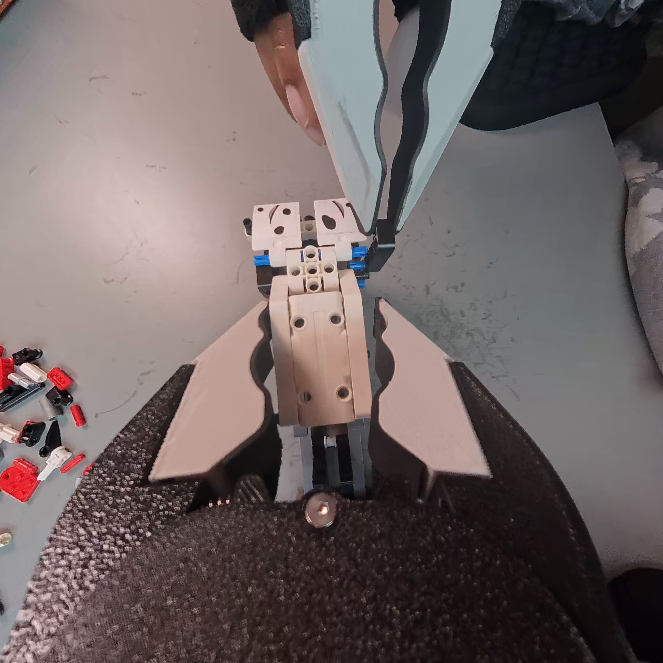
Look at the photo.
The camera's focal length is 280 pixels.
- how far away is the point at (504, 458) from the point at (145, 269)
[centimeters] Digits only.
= 25.1
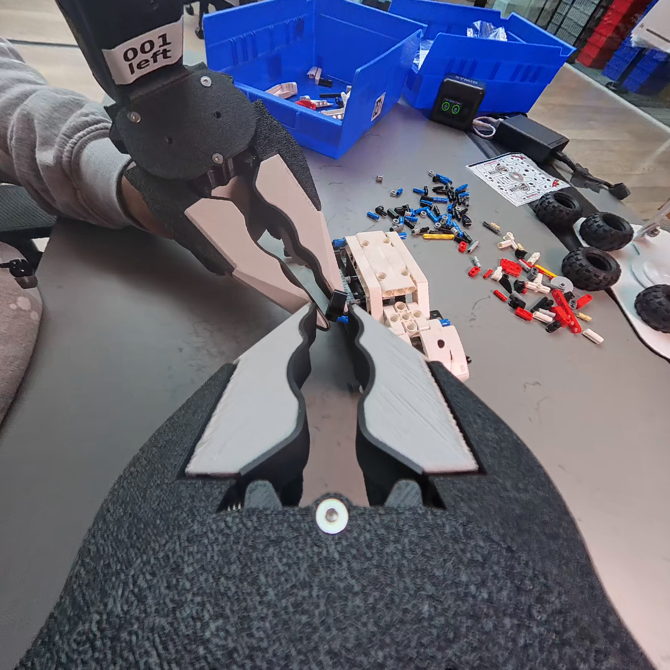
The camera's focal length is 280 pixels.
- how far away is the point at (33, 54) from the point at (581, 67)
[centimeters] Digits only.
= 552.0
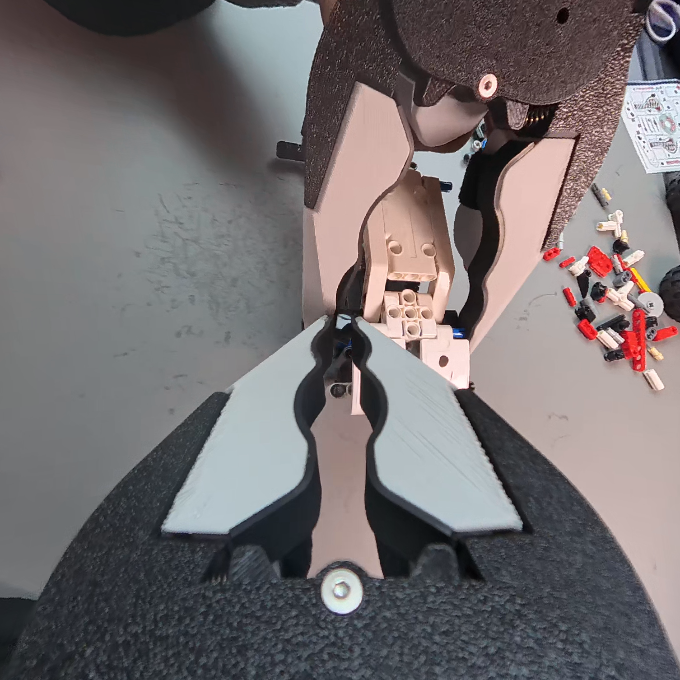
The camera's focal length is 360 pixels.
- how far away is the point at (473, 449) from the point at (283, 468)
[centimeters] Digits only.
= 4.1
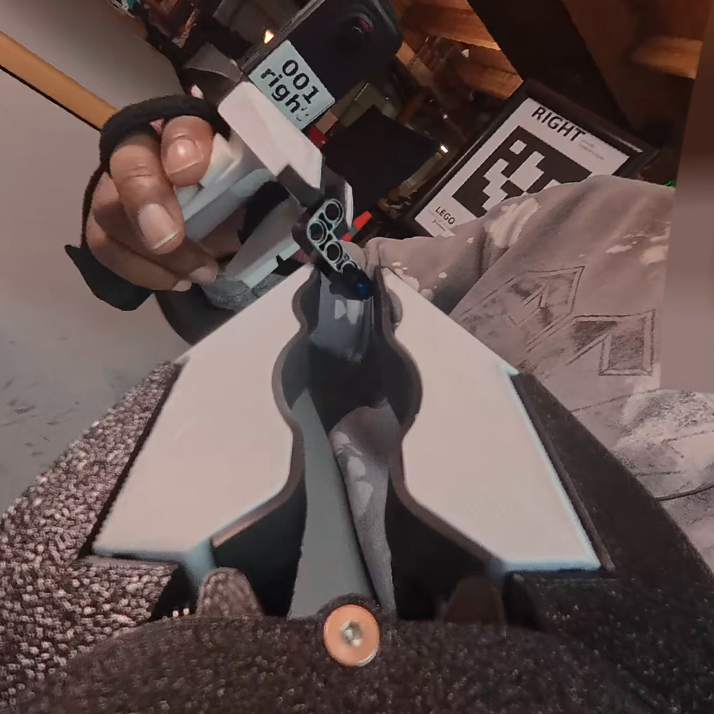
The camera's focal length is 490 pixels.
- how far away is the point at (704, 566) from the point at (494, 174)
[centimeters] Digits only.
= 79.4
